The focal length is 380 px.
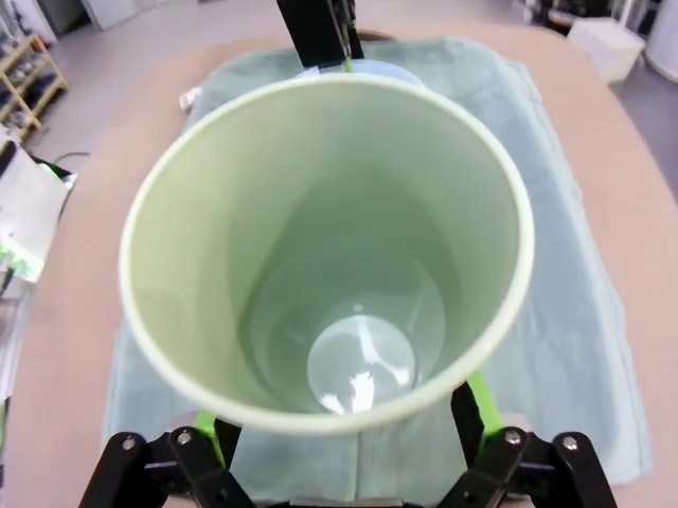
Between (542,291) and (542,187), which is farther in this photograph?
(542,187)

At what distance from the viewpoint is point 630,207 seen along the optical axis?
9.91 inches

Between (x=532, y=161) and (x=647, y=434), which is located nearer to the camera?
(x=647, y=434)

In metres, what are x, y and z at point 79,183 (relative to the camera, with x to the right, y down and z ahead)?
(-0.286, -0.086, 0.342)

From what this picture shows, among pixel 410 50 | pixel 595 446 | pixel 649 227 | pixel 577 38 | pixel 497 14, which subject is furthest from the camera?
pixel 497 14

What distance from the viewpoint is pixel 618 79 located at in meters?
1.625

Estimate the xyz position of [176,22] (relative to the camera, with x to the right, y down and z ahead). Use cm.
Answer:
(-135.6, -194.3, 247.2)

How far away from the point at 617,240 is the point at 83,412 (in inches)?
16.42

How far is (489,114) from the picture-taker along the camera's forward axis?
0.291 metres

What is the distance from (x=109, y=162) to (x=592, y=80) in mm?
542

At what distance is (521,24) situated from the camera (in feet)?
6.481

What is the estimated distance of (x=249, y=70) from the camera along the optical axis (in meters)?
0.347

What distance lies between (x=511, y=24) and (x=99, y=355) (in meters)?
2.672

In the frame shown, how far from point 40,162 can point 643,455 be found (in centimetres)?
76.5

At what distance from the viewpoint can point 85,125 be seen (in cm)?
192.0

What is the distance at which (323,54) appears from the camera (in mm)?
240

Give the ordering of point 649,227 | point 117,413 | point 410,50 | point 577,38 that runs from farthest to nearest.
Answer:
1. point 577,38
2. point 410,50
3. point 649,227
4. point 117,413

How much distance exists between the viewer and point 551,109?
31.5 cm

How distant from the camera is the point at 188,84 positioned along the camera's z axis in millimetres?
399

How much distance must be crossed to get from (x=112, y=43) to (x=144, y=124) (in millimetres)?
3305

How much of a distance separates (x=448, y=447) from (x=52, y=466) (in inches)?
11.23

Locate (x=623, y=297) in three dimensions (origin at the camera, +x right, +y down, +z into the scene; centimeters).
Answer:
(19.3, 2.4, 21.7)

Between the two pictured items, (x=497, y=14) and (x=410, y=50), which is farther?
(x=497, y=14)
